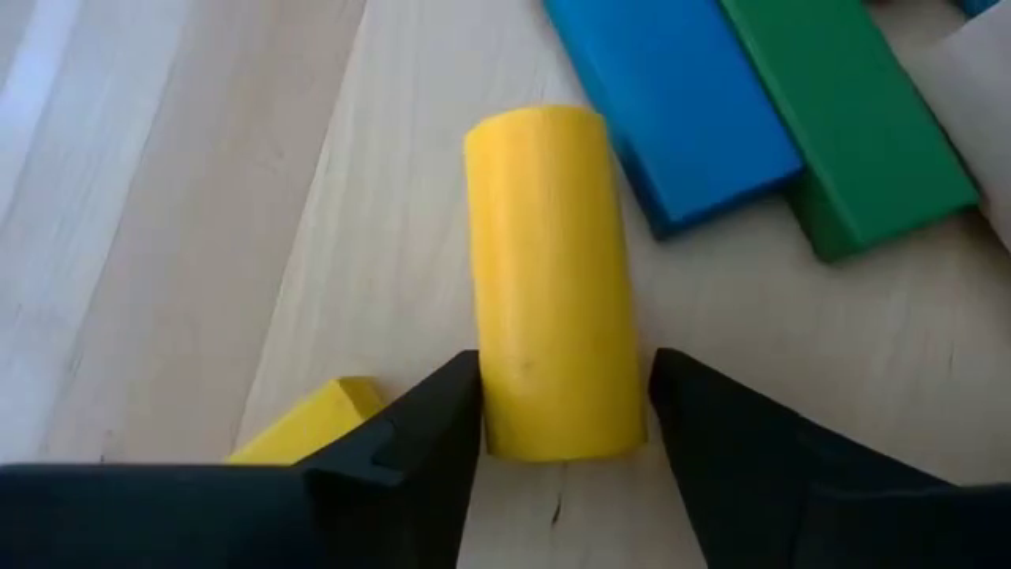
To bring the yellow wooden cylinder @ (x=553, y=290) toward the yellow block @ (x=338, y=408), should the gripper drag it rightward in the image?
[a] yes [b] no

b

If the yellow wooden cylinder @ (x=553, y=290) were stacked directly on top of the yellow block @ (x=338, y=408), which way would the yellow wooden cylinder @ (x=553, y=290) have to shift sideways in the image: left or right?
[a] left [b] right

a

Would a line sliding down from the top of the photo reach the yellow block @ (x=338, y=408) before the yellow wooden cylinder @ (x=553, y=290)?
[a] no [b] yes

a

